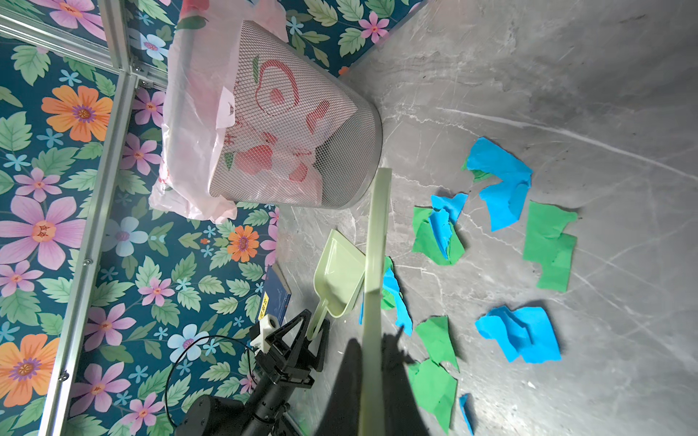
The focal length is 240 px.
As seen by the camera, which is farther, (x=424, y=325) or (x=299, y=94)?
(x=299, y=94)

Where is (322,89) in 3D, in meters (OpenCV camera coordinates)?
(-0.065, -0.173, 0.371)

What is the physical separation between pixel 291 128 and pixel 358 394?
348 millimetres

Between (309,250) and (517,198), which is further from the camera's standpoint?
(309,250)

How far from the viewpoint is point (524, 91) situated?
259mm

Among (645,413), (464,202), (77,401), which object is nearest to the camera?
(645,413)

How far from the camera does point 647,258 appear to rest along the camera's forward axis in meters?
0.179

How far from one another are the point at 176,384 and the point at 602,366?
0.854 m

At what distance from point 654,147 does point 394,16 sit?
0.424m

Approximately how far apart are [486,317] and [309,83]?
355 mm

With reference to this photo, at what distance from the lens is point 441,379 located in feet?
0.939

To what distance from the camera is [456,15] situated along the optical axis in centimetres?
33.8

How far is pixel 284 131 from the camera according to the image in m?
0.350

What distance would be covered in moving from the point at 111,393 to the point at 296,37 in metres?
0.840

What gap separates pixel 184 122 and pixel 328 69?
17.16 inches

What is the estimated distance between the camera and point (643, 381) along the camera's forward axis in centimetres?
17.3

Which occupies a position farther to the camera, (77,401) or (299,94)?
(77,401)

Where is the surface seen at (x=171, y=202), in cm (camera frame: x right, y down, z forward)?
(-22.5, -0.9, 28.4)

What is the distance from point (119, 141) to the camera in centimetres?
56.8

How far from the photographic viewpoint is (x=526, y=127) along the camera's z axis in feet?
0.828

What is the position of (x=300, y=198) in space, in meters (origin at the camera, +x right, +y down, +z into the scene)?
(-0.113, -0.020, 0.429)

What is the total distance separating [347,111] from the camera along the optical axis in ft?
1.341

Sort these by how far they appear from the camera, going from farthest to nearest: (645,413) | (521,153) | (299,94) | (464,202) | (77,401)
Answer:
(77,401)
(299,94)
(464,202)
(521,153)
(645,413)
